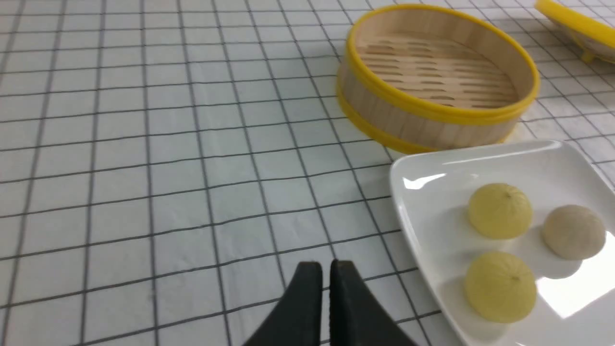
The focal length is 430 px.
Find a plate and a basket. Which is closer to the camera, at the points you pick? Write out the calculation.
Plate: pixel (436, 178), depth ~ 43.1 cm
Basket: pixel (438, 80), depth ~ 51.4 cm
Compare the depths: 43.1 < 51.4
Closer: plate
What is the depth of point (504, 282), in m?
0.324
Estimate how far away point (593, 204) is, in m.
0.439
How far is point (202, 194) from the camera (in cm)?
39.4
